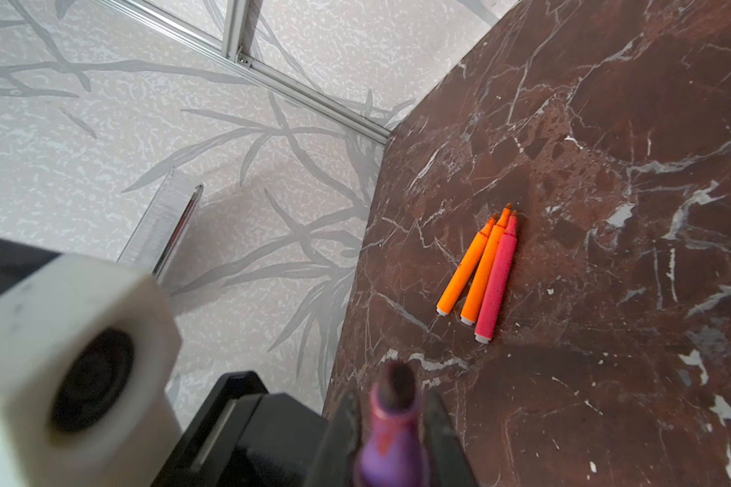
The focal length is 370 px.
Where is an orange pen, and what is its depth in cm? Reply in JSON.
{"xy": [470, 260], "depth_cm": 40.2}
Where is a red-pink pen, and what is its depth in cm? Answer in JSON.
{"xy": [503, 263], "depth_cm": 35.5}
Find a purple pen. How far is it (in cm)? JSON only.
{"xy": [390, 474], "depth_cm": 6.5}
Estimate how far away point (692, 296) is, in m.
0.215
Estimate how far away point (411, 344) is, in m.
0.467
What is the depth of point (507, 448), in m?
0.290
